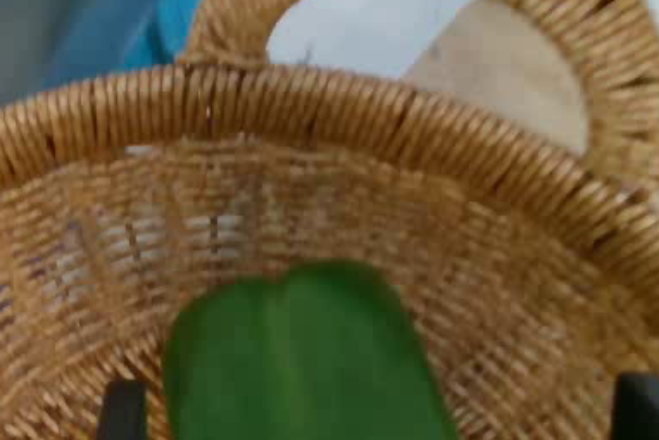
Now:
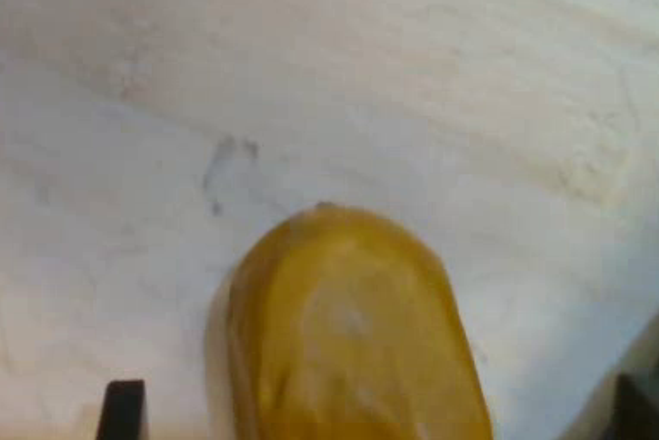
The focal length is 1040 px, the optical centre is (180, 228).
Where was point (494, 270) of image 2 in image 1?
out of view
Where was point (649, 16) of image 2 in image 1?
out of view
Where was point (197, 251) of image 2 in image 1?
out of view
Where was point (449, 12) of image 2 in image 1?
out of view
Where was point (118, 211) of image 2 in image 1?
out of view
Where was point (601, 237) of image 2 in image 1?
out of view
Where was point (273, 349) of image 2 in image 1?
out of view
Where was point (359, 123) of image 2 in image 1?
out of view
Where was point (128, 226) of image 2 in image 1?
out of view
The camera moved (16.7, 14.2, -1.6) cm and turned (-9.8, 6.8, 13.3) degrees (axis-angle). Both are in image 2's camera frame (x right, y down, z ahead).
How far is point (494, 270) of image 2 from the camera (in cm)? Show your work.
Same point in image 1: out of view, so can't triangulate
Depth ≈ 26.3 cm
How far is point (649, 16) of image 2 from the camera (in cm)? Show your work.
Same point in image 1: out of view, so can't triangulate
Depth ≈ 27.4 cm
